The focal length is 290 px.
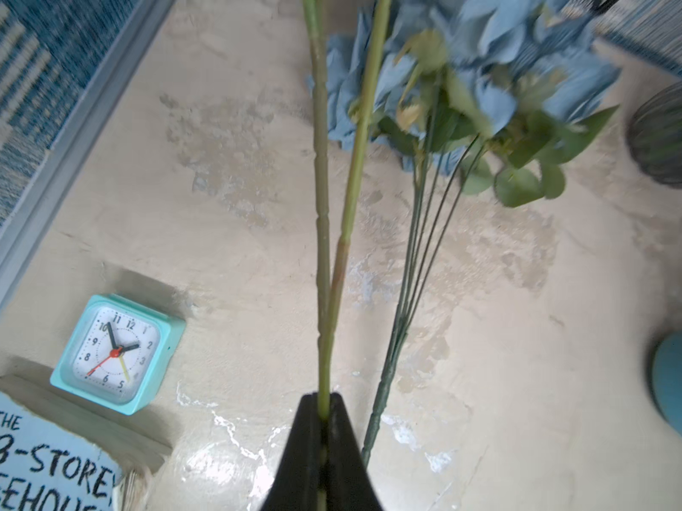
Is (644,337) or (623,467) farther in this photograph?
(644,337)

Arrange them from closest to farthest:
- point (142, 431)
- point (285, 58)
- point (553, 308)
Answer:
1. point (142, 431)
2. point (285, 58)
3. point (553, 308)

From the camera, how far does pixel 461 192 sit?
28.5 cm

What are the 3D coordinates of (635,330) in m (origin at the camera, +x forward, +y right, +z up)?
(0.305, 0.287, -0.068)

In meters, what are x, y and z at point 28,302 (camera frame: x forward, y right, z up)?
(0.201, -0.237, -0.034)

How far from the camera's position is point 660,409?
0.297 meters

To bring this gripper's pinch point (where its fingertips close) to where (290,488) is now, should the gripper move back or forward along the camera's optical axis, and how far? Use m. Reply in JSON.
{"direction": "back", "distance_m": 0.037}

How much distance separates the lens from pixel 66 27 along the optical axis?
23.5cm

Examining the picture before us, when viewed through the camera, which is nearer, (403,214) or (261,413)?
(261,413)

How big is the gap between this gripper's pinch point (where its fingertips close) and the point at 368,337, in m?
0.160

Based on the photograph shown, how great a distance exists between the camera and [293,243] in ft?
0.815

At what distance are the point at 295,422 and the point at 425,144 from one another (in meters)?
0.204

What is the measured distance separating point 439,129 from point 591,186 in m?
0.222

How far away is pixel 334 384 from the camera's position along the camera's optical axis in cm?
24.0

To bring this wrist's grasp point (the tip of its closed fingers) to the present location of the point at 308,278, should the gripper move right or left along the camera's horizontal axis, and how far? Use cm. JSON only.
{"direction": "left", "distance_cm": 2.2}

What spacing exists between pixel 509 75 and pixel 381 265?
154mm

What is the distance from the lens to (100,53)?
276 mm

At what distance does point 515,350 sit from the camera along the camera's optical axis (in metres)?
0.277

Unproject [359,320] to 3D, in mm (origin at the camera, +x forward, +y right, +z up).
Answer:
(251, 15, -53)

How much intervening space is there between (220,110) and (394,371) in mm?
266

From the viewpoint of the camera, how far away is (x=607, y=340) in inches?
11.71

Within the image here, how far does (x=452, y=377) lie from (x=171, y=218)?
274 mm

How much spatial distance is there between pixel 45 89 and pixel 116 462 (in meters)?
0.300

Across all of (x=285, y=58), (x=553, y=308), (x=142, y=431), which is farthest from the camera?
(x=553, y=308)

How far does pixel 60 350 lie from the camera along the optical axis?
0.202m

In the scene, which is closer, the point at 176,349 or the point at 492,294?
the point at 176,349

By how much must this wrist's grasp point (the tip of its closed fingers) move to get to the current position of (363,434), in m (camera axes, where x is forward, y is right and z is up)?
(0.145, 0.025, -0.088)
